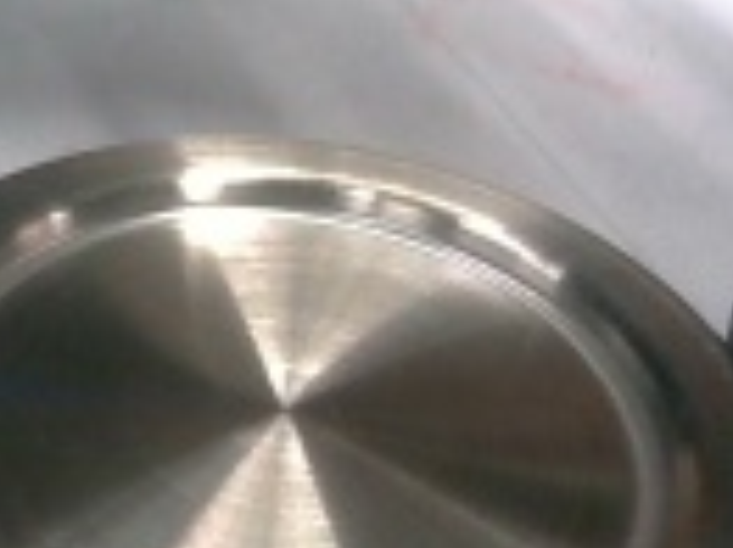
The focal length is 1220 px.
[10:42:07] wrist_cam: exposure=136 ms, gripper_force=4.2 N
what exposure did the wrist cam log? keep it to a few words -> it logged 136 ms
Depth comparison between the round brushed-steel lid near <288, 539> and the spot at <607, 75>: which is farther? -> The spot at <607, 75>
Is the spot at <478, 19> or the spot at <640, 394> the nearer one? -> The spot at <640, 394>
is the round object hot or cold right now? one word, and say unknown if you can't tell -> unknown
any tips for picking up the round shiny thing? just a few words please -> grip it by the rim
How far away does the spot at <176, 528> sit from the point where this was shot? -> ~0.08m
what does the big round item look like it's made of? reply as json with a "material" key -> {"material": "metal"}
